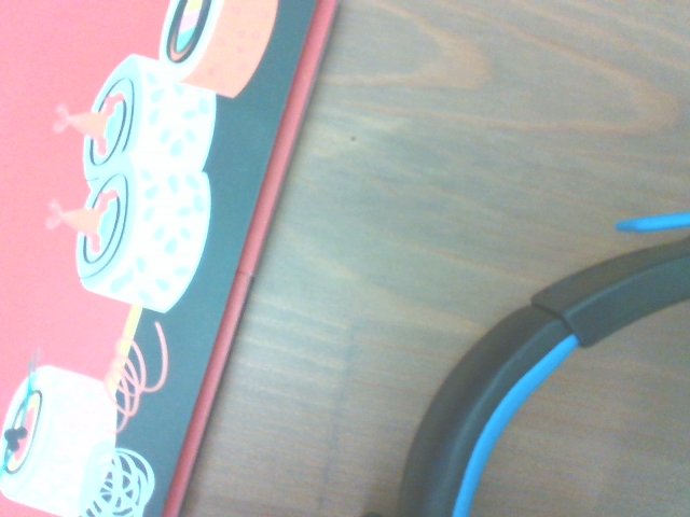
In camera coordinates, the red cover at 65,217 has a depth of 13.7 cm.
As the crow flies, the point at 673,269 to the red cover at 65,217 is 12.2 cm.
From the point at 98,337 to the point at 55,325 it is 0.9 cm.
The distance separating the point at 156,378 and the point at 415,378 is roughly 5.5 cm.
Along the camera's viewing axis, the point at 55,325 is 13.5 cm out.
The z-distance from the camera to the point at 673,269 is 12.7 cm.
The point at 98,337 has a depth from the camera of 13.5 cm.
